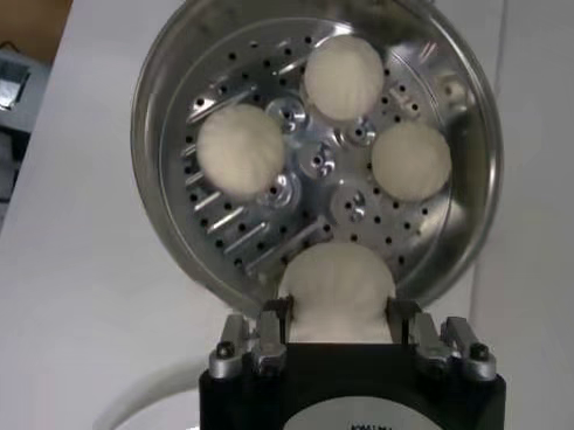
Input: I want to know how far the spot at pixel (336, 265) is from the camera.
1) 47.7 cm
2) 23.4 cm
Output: 2
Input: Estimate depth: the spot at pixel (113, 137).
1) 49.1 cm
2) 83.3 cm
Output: 1
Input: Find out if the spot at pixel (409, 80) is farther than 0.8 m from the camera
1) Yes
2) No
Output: 2
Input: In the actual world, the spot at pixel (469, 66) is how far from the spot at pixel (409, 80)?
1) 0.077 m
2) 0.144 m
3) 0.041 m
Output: 1
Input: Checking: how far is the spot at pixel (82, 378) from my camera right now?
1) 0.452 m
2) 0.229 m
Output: 1
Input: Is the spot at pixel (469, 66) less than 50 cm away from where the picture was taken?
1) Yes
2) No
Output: 1
